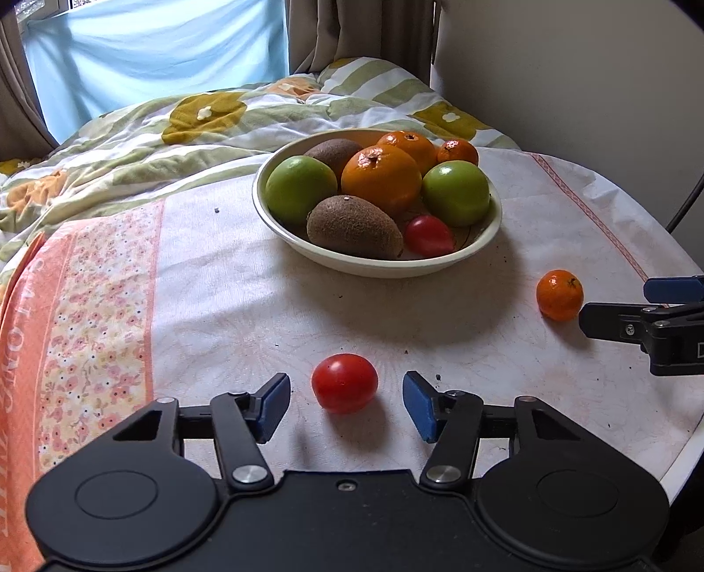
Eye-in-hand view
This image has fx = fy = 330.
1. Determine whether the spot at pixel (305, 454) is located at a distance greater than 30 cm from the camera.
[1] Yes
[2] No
2
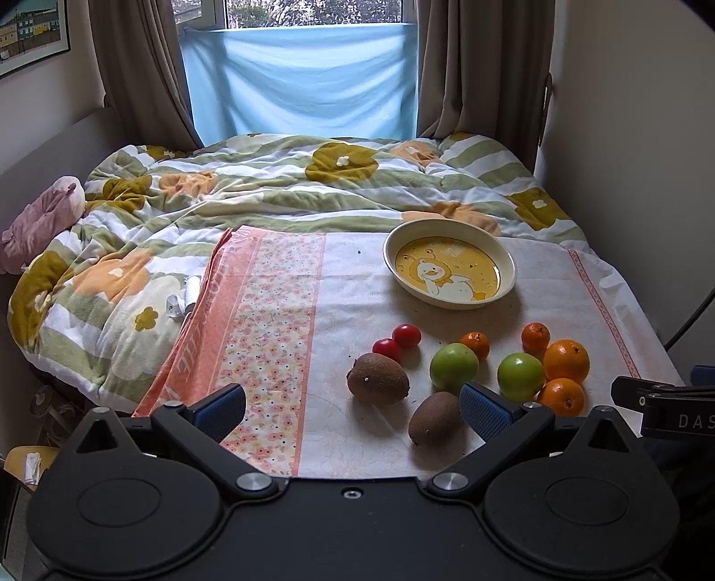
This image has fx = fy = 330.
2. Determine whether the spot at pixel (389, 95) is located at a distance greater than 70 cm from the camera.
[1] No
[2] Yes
2
